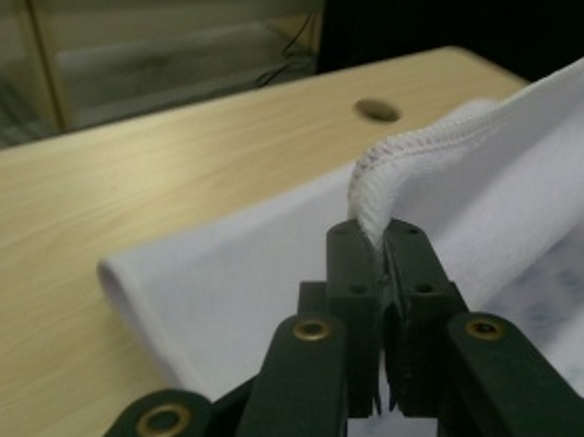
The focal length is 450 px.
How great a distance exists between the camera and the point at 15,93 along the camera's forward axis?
1.487 m

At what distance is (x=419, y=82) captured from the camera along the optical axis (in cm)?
53.2

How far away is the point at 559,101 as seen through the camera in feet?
0.599

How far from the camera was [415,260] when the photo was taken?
0.287 feet

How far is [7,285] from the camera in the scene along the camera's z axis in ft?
0.872

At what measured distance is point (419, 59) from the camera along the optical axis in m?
0.584

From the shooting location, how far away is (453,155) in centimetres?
15.0

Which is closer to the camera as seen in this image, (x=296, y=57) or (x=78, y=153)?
(x=78, y=153)

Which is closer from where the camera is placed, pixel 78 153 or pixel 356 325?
pixel 356 325

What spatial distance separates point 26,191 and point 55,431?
176mm

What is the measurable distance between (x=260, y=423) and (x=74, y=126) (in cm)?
160.7

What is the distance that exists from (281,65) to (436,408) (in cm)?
203.7

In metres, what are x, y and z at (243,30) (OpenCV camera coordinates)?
(-0.223, -0.892, 2.181)

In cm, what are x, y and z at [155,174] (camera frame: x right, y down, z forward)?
(-10.1, -3.3, 35.0)

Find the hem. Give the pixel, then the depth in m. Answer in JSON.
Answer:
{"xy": [386, 157], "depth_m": 0.128}

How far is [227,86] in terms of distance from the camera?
1.800m

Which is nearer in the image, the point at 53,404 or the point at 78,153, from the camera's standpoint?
the point at 53,404

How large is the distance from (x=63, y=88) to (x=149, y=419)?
1.549 metres
